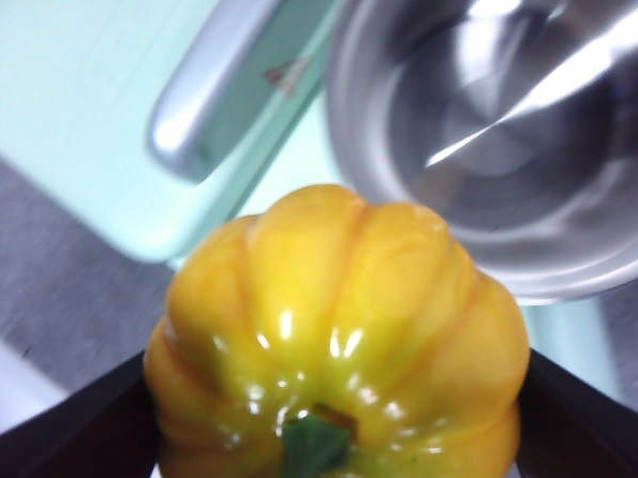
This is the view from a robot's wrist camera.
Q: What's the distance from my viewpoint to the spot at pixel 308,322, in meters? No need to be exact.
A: Approx. 0.08m.
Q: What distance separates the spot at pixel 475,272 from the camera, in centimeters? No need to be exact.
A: Approx. 9cm.
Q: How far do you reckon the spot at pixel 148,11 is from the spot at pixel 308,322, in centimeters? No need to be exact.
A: Approx. 21cm.
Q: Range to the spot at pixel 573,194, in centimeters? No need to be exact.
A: Approx. 20cm.
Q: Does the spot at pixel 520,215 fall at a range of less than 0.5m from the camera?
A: Yep.
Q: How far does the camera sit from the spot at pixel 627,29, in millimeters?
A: Approx. 194mm.
